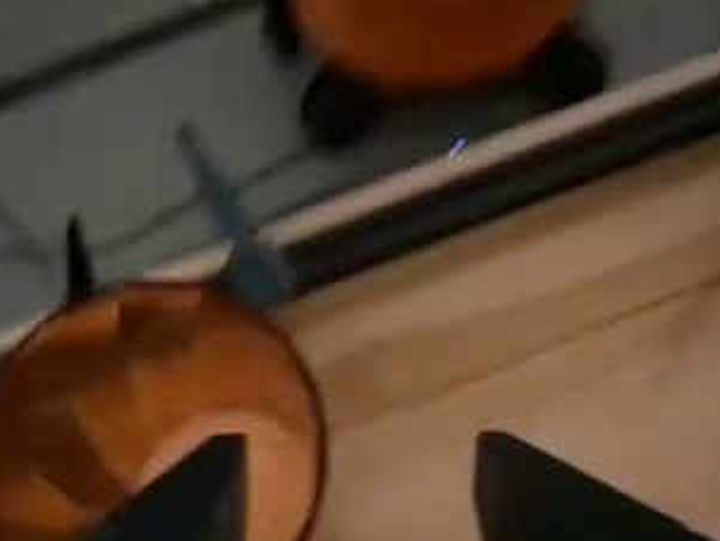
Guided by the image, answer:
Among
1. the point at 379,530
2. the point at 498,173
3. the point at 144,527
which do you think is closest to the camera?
the point at 144,527

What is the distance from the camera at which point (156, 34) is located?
1554 mm

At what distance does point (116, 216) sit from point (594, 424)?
1197 mm

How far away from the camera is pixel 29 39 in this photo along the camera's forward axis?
1.604 metres

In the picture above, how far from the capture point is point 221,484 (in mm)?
84

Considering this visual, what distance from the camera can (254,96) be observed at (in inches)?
57.27

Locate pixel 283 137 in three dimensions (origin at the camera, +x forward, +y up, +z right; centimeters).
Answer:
(140.9, 23.5, -14.0)

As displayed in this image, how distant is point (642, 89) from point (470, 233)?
105mm

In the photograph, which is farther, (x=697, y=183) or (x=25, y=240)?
(x=25, y=240)

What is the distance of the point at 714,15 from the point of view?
1.352m

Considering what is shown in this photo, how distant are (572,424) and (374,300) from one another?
9.8 cm

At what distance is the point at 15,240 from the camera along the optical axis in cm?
138.1

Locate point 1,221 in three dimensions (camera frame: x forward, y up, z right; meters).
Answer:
(1.403, 0.091, -0.667)

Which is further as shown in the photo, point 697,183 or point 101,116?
point 101,116

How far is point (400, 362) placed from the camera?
333 mm

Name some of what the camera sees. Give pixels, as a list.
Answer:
- translucent orange cup (144, 439)

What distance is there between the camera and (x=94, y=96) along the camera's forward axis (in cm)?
149.8

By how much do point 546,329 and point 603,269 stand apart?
0.038 m
